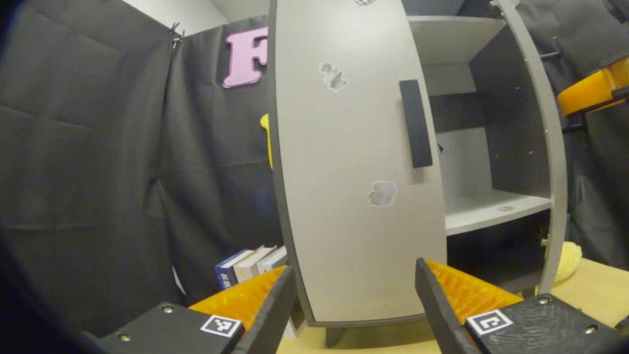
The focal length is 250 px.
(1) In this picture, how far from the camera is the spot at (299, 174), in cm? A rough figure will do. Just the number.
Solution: 41
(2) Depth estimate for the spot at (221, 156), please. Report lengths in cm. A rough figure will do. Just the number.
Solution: 99
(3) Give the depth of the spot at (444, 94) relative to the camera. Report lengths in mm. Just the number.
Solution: 581
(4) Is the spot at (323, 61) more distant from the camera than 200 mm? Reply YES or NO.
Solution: YES
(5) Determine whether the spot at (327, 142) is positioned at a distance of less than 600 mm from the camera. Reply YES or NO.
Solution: YES
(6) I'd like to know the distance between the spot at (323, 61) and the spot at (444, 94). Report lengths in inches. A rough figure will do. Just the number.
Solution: 16
